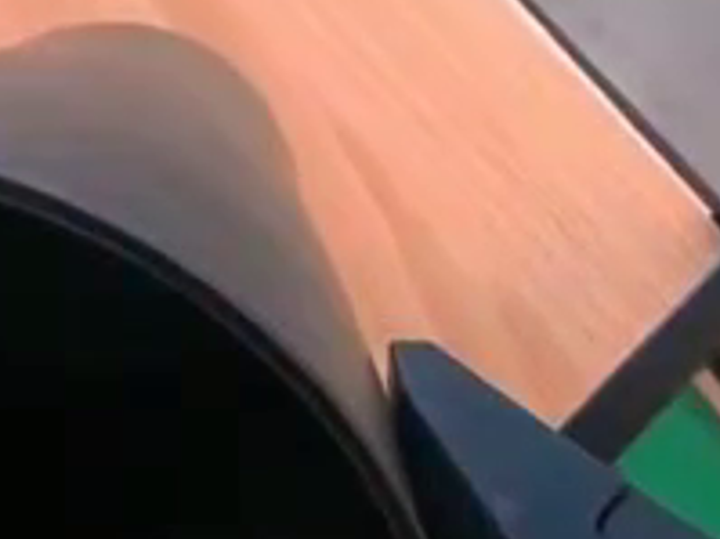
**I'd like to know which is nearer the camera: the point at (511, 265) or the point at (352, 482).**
point at (352, 482)

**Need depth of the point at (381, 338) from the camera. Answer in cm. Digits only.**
24.3

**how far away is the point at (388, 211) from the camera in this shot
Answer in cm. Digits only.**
24.9

